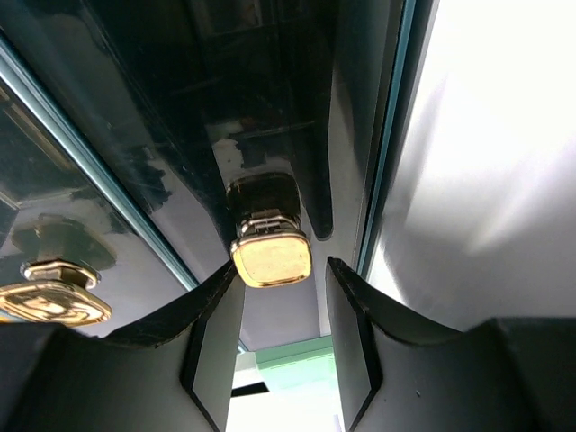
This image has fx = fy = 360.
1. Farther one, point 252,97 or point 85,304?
point 85,304
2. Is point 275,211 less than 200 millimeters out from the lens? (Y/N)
Y
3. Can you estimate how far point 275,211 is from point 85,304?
77 millimeters
